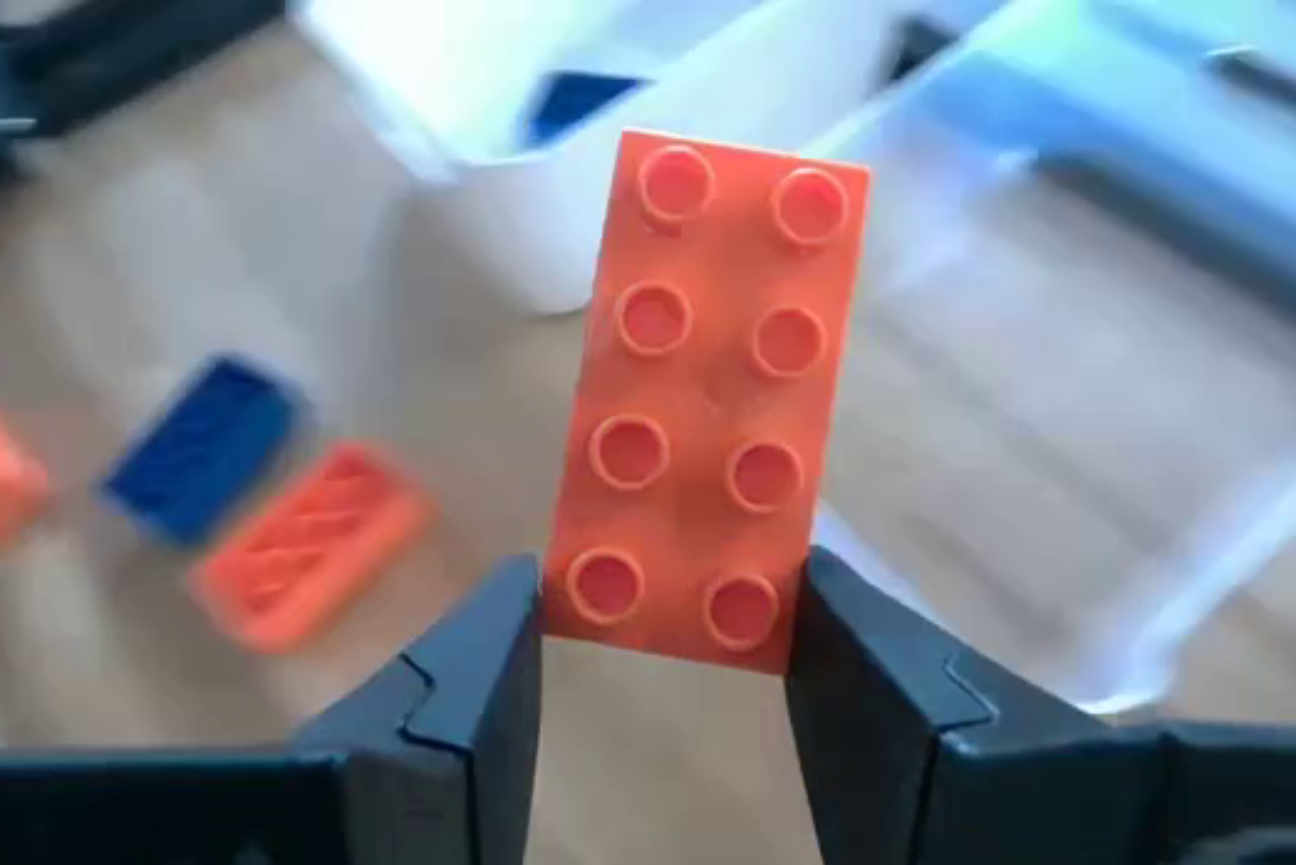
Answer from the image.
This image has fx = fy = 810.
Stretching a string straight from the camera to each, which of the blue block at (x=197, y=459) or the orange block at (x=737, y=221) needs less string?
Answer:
The orange block.
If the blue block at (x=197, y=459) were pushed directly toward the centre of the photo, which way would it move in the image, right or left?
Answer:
Right.
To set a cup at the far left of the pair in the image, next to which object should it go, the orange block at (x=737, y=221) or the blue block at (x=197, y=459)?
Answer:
The blue block.
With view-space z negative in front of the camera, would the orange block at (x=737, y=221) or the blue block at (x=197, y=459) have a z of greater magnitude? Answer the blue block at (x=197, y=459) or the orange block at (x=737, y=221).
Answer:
The blue block.
